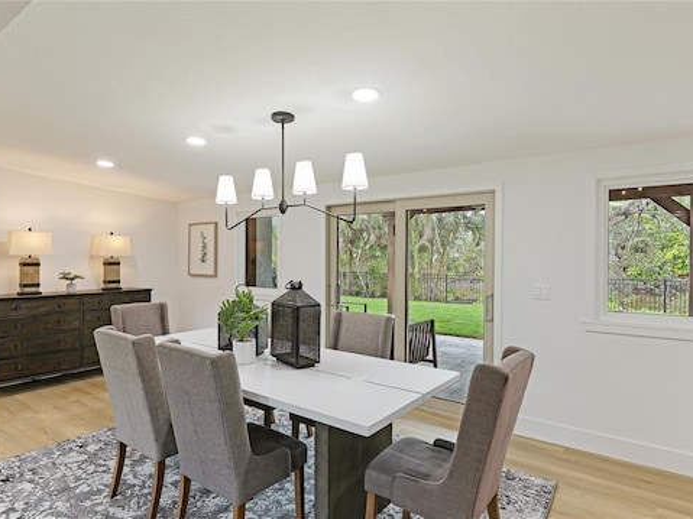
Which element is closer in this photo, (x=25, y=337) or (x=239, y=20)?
(x=239, y=20)

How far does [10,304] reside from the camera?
150 inches

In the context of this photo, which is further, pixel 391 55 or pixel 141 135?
pixel 141 135

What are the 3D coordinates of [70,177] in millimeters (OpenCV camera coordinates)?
(-3012, -899, 4417)

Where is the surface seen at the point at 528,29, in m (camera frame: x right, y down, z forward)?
(0.67, -0.85, 1.66)

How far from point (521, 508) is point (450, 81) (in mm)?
2327

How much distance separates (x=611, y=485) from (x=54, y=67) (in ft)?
12.9

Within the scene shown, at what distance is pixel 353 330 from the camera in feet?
10.3

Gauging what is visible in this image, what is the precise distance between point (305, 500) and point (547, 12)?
8.48 feet

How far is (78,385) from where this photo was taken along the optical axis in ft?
14.1

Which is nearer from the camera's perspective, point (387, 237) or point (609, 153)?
point (609, 153)

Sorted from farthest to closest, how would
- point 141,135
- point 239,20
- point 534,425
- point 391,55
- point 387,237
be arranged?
point 387,237
point 534,425
point 141,135
point 391,55
point 239,20

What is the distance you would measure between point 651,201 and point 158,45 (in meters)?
3.40

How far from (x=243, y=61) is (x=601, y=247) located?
9.57 ft

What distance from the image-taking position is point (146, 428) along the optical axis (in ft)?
6.77

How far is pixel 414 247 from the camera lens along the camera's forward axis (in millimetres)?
4225

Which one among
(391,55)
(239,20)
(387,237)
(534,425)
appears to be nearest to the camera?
(239,20)

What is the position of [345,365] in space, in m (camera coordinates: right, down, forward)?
(-0.02, 0.62, 2.53)

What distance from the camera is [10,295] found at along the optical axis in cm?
395

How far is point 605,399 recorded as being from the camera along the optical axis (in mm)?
3330

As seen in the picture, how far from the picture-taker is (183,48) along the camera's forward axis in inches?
68.4

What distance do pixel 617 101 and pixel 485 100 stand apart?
69 cm

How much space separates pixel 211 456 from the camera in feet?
5.92
